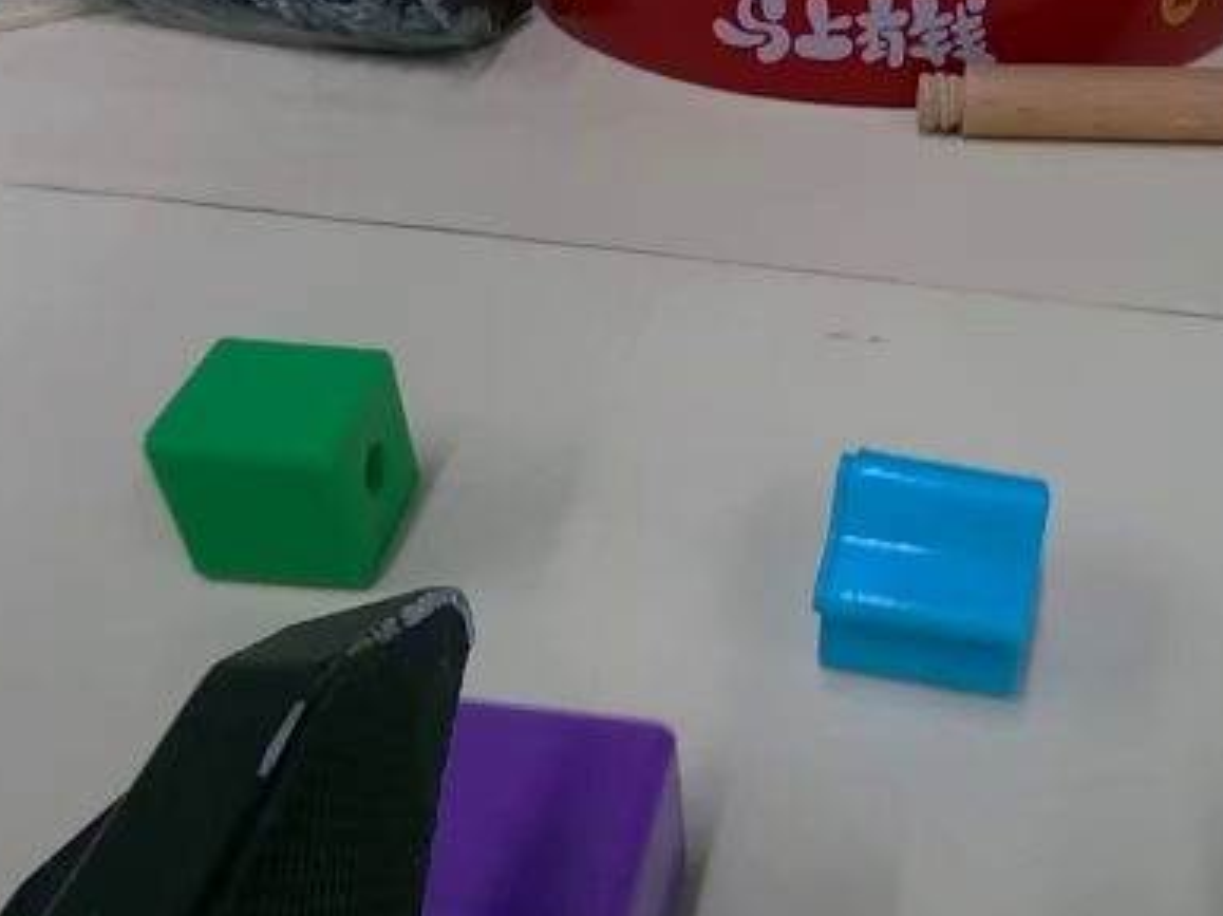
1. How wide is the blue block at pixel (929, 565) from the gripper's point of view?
0.031 m.
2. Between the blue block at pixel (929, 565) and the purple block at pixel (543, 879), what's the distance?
0.074 m.
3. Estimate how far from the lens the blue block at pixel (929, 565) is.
0.178 m.
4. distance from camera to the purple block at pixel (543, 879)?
0.130 m.
